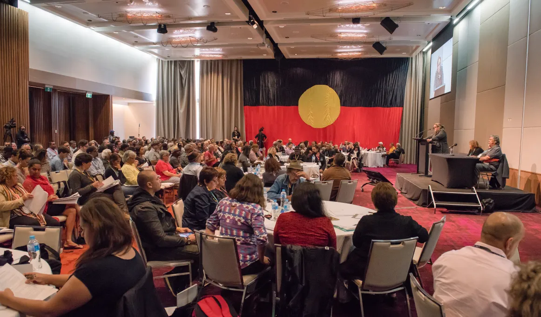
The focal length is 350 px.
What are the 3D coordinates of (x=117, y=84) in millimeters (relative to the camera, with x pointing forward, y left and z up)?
(15453, 6735, 3250)

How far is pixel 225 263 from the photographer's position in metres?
2.56

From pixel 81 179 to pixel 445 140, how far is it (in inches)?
327

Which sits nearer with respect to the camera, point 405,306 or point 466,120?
point 405,306

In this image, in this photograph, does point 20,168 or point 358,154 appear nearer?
point 20,168

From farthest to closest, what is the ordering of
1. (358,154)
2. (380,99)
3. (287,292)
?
(380,99) → (358,154) → (287,292)

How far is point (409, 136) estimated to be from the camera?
17188 millimetres

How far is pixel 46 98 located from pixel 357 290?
14.4m

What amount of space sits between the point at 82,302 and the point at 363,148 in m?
17.2

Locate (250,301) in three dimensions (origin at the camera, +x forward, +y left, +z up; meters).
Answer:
(2.93, 0.17, -1.19)

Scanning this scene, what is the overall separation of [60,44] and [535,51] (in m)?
13.9

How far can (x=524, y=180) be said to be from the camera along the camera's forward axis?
7715mm

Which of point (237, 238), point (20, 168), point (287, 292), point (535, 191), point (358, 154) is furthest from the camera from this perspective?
point (358, 154)

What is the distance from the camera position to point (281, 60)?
18.0m

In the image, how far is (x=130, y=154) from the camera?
5887 millimetres

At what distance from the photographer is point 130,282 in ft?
5.43

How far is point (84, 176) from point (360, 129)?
1488cm

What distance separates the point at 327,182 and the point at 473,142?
5.37 m

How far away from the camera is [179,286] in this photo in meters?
3.23

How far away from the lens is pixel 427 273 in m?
3.85

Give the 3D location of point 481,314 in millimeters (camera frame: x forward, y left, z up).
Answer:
(1570, -943, -697)

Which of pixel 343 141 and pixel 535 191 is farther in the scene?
pixel 343 141

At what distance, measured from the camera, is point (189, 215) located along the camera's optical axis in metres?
3.51
